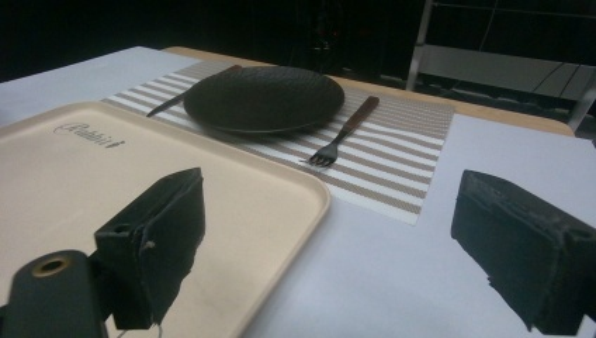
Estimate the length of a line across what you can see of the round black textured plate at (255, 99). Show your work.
Physical size ≈ 20.2 cm
Edges: (184, 99), (343, 99)
Size in pixels = 343 - 184 = 159 px
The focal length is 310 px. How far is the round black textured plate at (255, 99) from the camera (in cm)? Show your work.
Distance from the camera = focal length · physical size / size in pixels = 310 · 20.2 / 159 = 39.4 cm
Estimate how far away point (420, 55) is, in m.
1.584
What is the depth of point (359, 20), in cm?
183.2
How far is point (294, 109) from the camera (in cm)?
39.5
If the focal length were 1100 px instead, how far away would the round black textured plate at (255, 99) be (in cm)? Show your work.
Distance from the camera = focal length · physical size / size in pixels = 1100 · 20.2 / 159 = 139.7 cm
